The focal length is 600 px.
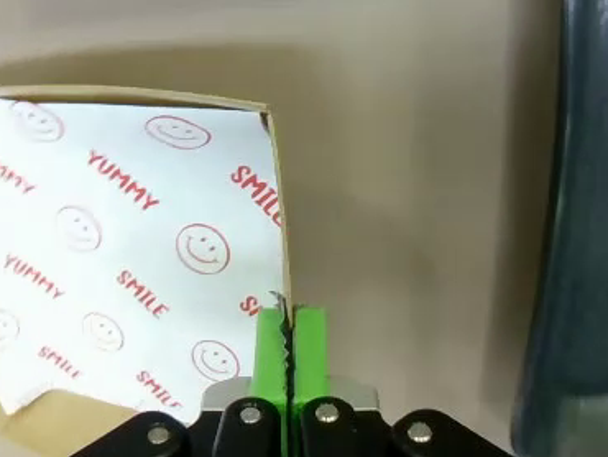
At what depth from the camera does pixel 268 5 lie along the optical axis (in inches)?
6.84

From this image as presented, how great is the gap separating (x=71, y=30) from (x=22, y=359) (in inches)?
4.51

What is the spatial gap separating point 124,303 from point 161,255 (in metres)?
0.024

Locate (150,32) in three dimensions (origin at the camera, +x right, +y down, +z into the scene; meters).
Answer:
(-0.049, -0.062, 0.179)

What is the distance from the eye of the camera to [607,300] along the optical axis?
20.8 cm

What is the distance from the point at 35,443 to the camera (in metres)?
0.203

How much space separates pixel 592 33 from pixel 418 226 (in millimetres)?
87

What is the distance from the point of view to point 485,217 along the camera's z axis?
0.200 metres

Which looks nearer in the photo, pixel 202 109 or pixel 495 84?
pixel 202 109

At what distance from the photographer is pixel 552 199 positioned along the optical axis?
0.181 metres

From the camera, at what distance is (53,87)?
0.471 feet

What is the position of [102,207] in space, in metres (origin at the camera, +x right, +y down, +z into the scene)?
(-0.054, -0.005, 0.153)

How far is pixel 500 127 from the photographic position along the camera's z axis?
0.186 metres

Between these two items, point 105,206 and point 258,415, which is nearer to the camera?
point 258,415

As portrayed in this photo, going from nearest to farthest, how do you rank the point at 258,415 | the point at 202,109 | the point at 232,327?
the point at 258,415 → the point at 202,109 → the point at 232,327

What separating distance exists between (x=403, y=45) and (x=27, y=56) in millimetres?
127

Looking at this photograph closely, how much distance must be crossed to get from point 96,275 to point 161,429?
8.0 centimetres

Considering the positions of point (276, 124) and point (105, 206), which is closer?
point (105, 206)

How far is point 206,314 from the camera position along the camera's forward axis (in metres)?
0.168

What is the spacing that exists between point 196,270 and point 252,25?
77 mm

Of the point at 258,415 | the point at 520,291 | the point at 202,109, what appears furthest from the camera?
the point at 520,291

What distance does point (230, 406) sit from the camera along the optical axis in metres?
0.107

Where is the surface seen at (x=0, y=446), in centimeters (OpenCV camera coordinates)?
(-16.0, 11.9, 27.7)
